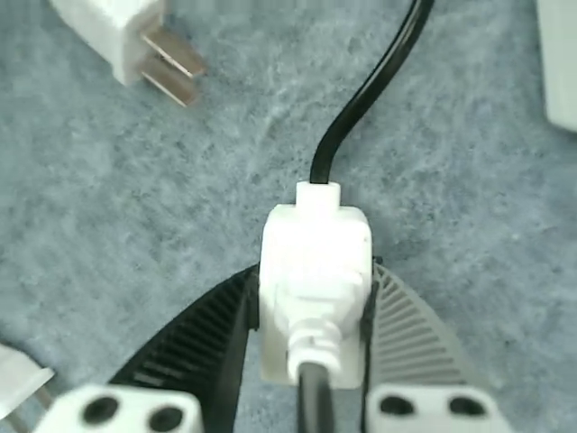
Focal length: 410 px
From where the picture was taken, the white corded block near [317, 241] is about 11 cm away.
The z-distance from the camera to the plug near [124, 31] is 9 cm.
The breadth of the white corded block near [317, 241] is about 3 cm.
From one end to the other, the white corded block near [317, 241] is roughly 4 cm.
